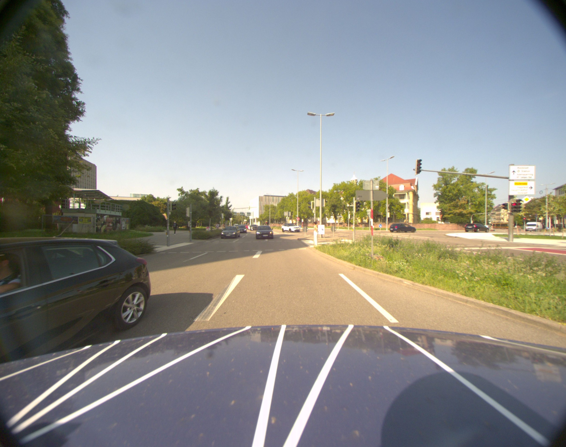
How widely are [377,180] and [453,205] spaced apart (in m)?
25.3

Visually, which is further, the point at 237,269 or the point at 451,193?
the point at 451,193

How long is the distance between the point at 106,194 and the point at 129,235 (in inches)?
2045

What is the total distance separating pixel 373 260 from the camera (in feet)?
22.0

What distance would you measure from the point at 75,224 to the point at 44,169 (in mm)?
15812

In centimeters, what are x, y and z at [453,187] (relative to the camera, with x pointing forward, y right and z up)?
(7178, 6115, 1367)

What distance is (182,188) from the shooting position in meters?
57.3

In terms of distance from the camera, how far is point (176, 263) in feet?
29.3

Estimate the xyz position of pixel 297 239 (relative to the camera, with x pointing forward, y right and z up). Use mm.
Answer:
(20692, 1348, -1388)

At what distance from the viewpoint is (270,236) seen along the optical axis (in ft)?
66.9

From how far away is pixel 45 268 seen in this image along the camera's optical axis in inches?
85.8

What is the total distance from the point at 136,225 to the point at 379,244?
144 ft

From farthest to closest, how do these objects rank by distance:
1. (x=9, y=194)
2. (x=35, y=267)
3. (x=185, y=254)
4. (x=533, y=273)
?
(x=185, y=254)
(x=9, y=194)
(x=533, y=273)
(x=35, y=267)

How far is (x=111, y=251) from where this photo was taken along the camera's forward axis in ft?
10.3

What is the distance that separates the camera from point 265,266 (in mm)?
7822

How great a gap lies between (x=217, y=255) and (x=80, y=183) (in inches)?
466

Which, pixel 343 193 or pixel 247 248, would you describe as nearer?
pixel 247 248

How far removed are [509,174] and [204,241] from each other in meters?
26.8

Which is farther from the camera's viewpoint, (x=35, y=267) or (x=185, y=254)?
(x=185, y=254)

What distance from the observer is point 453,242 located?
1536cm

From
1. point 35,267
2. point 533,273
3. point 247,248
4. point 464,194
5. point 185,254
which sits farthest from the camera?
point 464,194

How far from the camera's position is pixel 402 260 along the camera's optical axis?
6872 mm

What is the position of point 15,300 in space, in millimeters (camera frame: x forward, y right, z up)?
(1943, -2624, -734)
